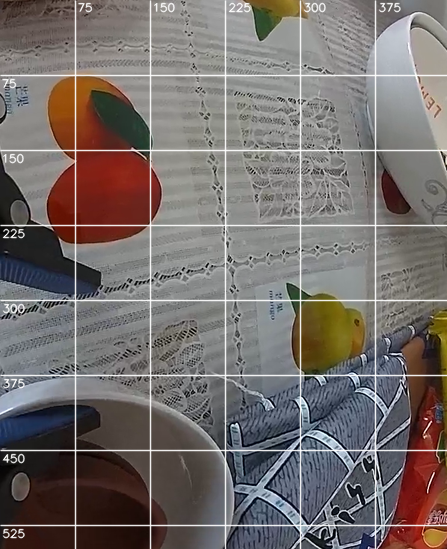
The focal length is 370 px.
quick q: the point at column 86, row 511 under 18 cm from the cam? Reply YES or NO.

YES

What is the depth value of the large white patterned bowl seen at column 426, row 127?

About 18.8 cm

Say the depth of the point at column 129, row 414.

About 11.9 cm

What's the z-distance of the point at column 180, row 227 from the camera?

About 17.9 cm

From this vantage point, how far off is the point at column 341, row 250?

About 23.7 cm

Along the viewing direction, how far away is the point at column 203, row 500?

About 13.1 cm

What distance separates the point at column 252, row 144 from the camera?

About 20.1 cm

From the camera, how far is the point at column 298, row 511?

About 14.1 cm

